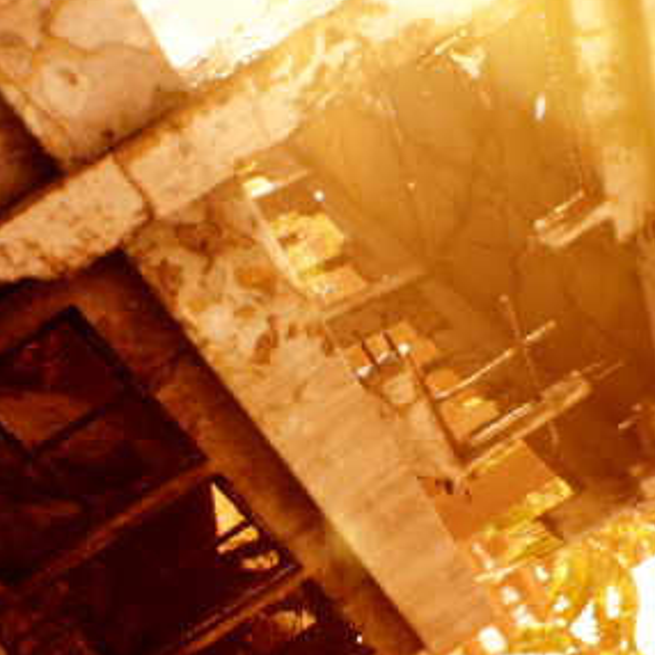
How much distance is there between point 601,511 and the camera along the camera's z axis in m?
7.19

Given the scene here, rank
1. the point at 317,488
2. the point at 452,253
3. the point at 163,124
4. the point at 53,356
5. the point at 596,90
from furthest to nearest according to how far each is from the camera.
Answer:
the point at 452,253, the point at 53,356, the point at 317,488, the point at 596,90, the point at 163,124

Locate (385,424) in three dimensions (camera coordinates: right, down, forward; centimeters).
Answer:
(40, 68, 496)

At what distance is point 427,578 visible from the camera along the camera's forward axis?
5797 mm

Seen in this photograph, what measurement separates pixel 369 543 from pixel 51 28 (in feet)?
12.8

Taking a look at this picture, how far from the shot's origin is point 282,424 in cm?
451

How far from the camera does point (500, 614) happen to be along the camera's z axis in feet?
169

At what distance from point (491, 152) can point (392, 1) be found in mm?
4620

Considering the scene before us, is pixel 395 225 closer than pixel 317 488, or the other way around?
pixel 317 488

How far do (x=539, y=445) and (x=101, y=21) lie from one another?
21.4ft

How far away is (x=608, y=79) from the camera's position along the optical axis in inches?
172

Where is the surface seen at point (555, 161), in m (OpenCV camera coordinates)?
(2.00, -1.43, 6.57)

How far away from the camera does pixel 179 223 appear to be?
369cm

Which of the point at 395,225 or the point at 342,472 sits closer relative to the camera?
the point at 342,472

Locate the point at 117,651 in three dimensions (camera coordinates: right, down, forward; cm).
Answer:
(-154, 239, 521)

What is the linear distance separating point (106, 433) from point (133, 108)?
494 cm

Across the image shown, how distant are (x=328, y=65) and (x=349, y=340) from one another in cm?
765

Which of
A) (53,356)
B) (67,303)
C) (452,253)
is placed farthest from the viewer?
(452,253)

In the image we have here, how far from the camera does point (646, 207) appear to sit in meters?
4.91

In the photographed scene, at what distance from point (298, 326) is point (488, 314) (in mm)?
6007

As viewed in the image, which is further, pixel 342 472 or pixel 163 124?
pixel 342 472

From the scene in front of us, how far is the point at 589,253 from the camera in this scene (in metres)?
6.88

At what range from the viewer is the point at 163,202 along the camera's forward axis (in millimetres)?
3533
